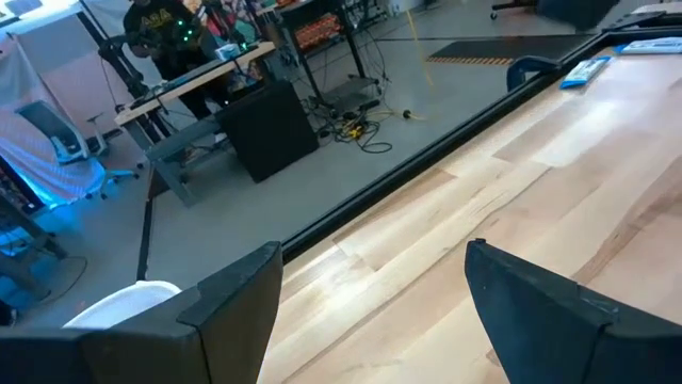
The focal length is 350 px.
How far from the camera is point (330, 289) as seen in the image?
0.36m

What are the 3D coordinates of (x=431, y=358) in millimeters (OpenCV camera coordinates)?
(67, 126, 266)

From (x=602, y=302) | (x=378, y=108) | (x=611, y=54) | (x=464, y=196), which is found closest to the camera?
(x=602, y=302)

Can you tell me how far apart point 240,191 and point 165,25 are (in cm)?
142.9

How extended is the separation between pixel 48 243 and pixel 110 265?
3.226 ft

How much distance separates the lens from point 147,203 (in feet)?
10.51

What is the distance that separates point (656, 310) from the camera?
240 mm

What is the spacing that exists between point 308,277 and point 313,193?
6.265 feet

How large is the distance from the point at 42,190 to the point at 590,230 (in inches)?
177.35

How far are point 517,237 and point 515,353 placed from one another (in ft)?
0.93

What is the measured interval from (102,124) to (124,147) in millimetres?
299

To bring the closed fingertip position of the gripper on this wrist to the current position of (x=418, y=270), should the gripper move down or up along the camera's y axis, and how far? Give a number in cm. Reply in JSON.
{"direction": "down", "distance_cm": 5.5}

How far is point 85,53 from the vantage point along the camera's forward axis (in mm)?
3324

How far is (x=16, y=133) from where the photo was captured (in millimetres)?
3213

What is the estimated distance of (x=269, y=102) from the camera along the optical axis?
257.8cm

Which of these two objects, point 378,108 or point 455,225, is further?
point 378,108

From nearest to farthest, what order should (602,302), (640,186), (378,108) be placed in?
(602,302) → (640,186) → (378,108)

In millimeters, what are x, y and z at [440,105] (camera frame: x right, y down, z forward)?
(767, -719, 2737)

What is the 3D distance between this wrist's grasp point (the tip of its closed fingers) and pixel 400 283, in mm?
242

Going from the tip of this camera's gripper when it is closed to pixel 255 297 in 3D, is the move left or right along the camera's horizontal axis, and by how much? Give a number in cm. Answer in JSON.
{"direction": "left", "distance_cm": 3.1}

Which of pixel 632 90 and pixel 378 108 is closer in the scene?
pixel 632 90

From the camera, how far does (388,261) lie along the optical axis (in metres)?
0.37

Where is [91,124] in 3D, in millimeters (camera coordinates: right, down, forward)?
(-2597, -733, 3508)

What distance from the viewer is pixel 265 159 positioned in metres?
2.70

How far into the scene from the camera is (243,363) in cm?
7.7

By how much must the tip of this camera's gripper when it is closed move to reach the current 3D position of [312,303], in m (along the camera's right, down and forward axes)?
(-0.042, 0.091, 0.242)

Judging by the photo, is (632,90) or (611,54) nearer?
(632,90)
